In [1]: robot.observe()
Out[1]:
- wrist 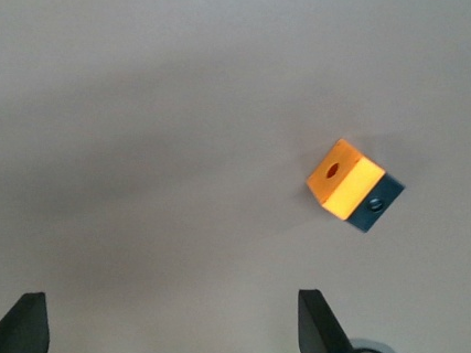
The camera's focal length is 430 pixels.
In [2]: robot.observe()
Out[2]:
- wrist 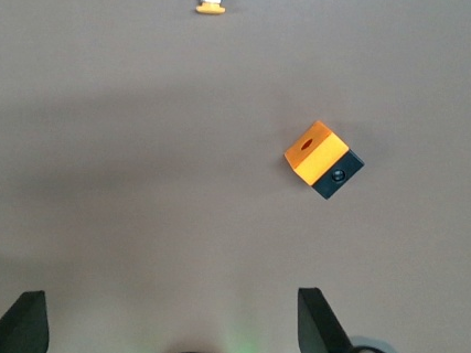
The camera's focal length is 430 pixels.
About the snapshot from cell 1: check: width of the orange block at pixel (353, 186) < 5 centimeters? no
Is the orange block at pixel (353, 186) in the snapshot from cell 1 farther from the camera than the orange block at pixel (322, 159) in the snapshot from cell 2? no
